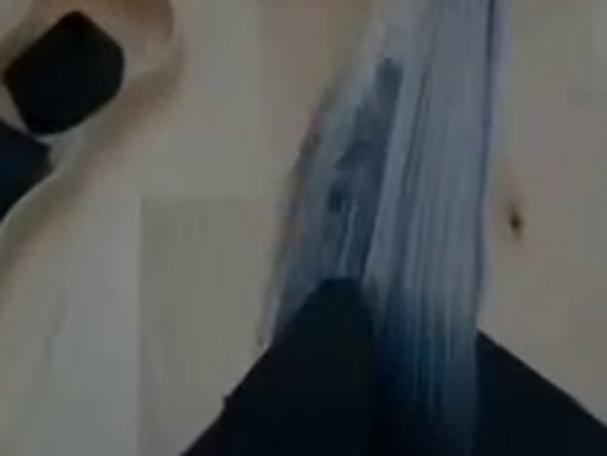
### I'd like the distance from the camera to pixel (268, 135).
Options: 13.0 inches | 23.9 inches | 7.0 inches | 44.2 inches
13.0 inches

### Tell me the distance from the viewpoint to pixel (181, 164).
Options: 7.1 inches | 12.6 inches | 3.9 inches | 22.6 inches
12.6 inches

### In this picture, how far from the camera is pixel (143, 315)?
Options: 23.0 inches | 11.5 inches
11.5 inches

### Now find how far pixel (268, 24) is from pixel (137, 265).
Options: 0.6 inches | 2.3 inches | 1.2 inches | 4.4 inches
4.4 inches

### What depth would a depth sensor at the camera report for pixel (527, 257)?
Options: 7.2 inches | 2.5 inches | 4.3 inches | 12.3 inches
12.3 inches

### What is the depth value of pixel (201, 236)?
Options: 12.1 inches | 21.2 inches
12.1 inches

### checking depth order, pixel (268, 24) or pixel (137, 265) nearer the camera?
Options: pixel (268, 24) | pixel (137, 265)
pixel (137, 265)

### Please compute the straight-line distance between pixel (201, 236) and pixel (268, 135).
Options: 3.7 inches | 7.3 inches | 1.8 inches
1.8 inches

